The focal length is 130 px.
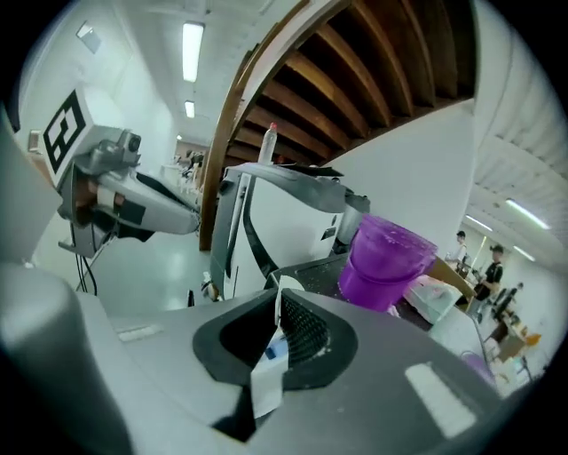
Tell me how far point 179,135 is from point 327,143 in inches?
169.99

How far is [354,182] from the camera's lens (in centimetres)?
140.6

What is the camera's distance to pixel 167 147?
2.88 meters

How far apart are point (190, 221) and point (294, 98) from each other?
1.27 m

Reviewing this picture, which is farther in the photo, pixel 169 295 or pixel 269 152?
pixel 169 295

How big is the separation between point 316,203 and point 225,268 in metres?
0.56

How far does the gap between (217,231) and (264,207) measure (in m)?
0.42

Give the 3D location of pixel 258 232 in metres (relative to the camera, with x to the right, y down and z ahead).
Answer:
(-0.093, 0.036, 0.528)

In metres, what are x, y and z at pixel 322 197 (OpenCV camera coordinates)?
(0.148, -0.093, 0.472)

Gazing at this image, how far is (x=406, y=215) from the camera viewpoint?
102.6cm

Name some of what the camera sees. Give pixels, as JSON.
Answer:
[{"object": "white spoon", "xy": [269, 355]}]

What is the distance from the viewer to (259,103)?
0.90 metres

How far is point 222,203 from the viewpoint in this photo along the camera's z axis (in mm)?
720

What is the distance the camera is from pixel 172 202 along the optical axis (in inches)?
4.11

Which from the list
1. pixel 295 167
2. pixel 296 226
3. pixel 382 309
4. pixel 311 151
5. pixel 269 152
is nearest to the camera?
pixel 382 309

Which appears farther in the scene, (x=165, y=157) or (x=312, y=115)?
(x=165, y=157)

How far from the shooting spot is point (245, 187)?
561 mm

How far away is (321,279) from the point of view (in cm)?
27.2
